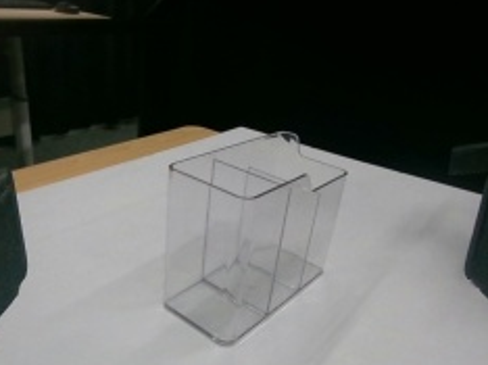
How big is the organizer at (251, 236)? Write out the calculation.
Actual size ≈ 13.7 cm
Edges: (250, 327), (259, 135)
Size in the image = √((259 - 250)² + (327 - 135)²) = 192 px
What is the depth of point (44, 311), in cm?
29.1
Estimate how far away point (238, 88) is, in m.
1.220
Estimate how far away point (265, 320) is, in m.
0.301
